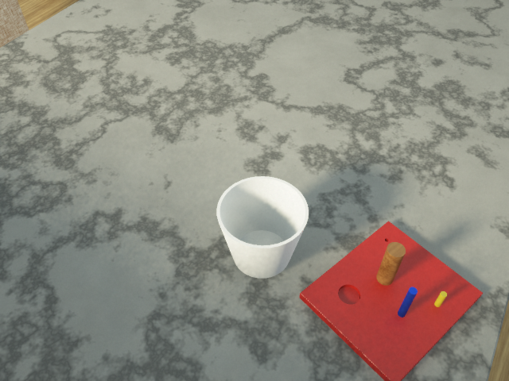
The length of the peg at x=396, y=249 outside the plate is 52 mm.
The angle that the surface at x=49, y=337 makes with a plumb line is 90°.
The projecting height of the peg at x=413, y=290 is 45 mm.
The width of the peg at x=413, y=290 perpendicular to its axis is 8 mm.
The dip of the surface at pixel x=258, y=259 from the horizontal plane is 80°.
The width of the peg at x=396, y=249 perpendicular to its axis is 17 mm.
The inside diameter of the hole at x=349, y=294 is 22 mm.
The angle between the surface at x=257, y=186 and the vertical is 11°.
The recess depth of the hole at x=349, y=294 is 5 mm.
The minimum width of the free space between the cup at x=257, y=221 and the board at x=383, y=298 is 32 mm.
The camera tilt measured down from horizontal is 49°.
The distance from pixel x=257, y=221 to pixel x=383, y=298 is 154 mm.
